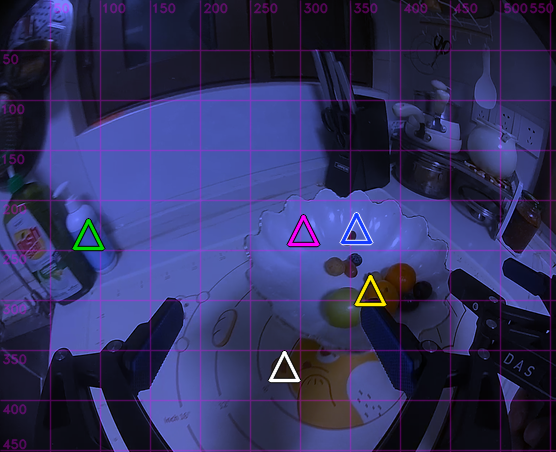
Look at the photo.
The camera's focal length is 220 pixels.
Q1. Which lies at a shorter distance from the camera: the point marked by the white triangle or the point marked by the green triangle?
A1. the point marked by the white triangle

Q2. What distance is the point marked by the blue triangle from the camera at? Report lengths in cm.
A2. ~36.9 centimeters

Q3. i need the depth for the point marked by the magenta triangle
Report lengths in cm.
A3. ~36.2 centimeters

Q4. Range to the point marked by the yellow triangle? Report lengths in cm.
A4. ~24.6 centimeters

